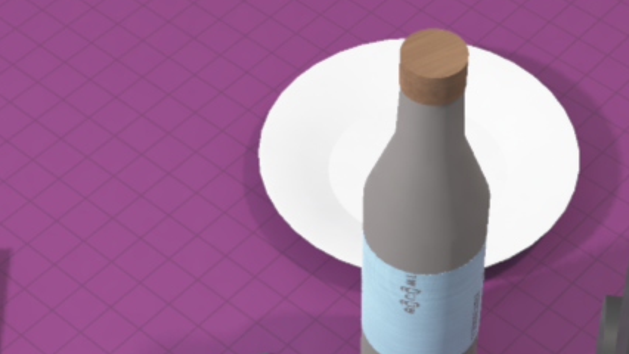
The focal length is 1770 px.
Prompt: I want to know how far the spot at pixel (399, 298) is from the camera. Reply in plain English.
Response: Relative to the camera, the spot at pixel (399, 298) sits at a depth of 84.4 cm.

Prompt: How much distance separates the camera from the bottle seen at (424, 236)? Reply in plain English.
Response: The bottle seen at (424, 236) has a depth from the camera of 80.7 cm.

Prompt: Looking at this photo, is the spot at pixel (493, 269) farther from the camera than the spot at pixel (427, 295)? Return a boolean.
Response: True

